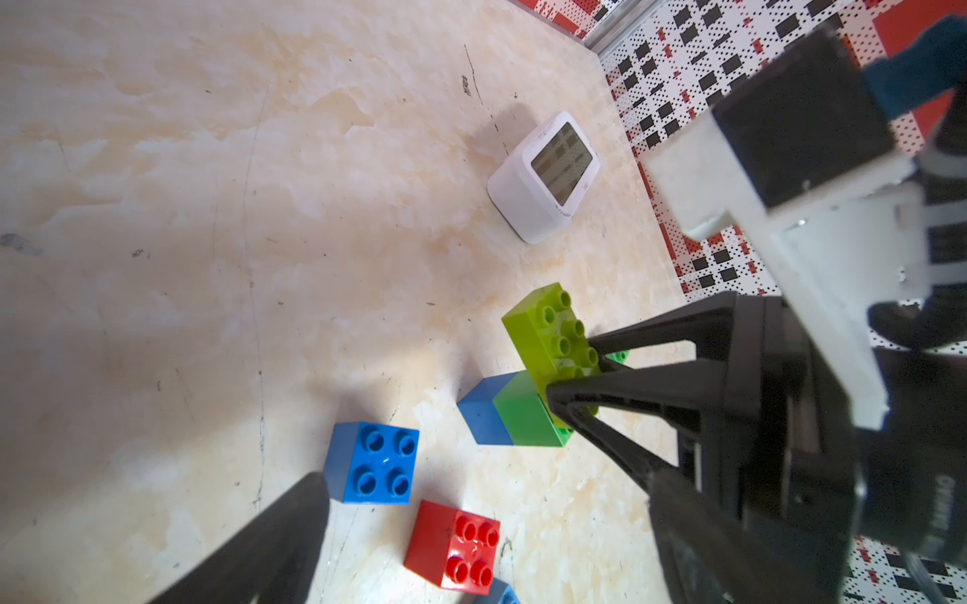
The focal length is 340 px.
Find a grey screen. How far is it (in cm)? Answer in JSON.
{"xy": [543, 177], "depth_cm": 29.7}
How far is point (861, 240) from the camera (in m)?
0.091
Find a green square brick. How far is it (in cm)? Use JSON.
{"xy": [526, 421], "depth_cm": 19.6}
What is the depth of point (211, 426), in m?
0.152
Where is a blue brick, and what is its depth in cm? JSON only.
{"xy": [479, 413], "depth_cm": 22.4}
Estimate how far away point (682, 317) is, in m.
0.152
